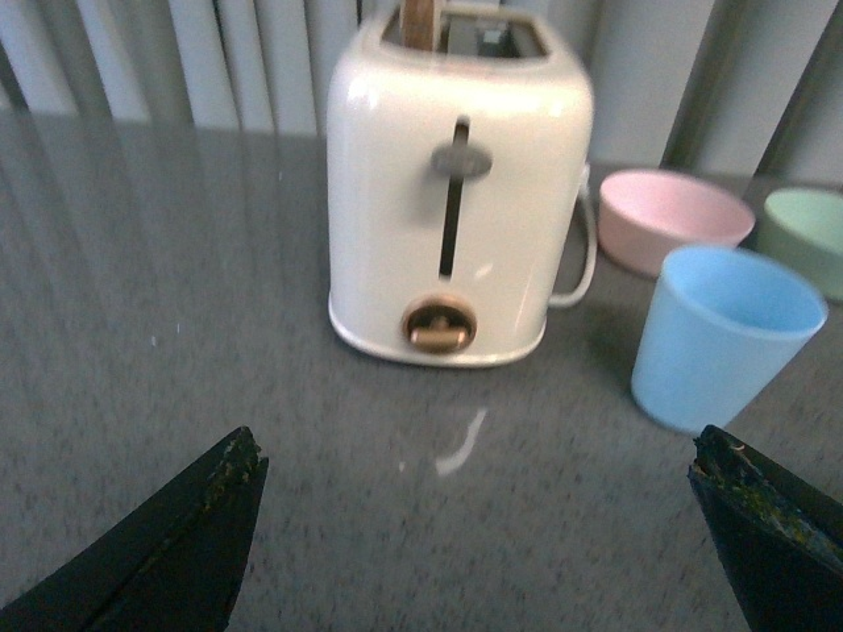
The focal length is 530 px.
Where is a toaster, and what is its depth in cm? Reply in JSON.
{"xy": [457, 144], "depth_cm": 21.4}
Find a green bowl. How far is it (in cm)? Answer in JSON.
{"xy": [809, 242], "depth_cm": 38.2}
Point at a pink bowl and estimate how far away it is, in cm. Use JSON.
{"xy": [656, 211], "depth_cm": 46.8}
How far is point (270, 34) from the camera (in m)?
0.528
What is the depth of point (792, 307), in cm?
25.9
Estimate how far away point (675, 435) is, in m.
0.284
